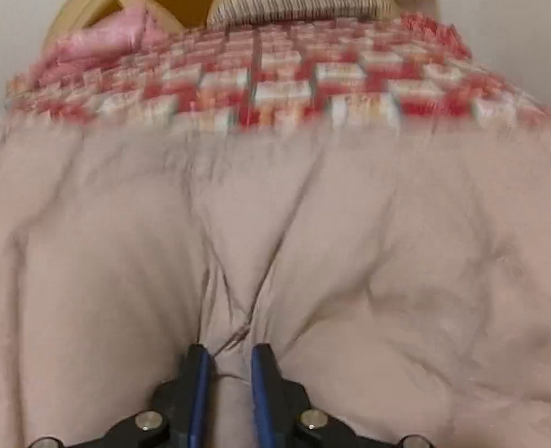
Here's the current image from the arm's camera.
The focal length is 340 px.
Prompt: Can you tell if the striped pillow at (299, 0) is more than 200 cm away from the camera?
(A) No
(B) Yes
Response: A

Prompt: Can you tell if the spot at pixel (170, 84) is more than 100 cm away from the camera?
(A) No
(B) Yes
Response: A

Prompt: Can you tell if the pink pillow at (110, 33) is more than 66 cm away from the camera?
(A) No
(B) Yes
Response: B

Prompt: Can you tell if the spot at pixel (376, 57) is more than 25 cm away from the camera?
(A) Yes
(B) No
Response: A

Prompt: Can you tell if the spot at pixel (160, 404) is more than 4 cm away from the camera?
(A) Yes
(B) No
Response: A

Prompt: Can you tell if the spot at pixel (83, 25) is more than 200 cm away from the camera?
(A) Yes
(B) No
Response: B

